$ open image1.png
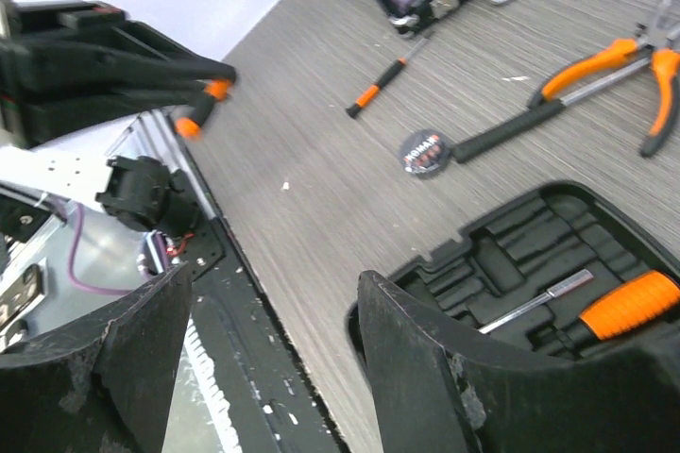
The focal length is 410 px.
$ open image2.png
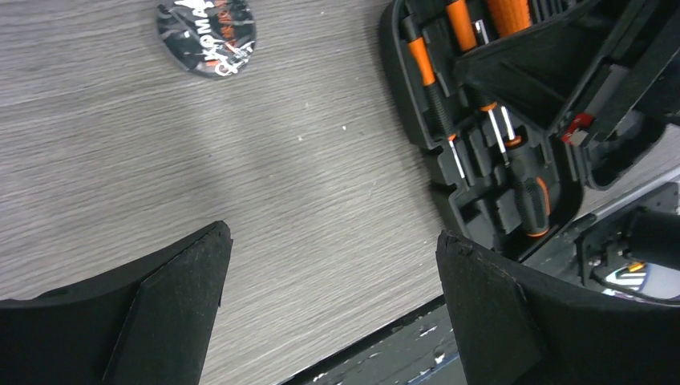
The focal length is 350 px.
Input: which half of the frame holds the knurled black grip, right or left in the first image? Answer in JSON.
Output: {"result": "right"}
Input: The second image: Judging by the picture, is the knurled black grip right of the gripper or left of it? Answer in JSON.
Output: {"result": "right"}
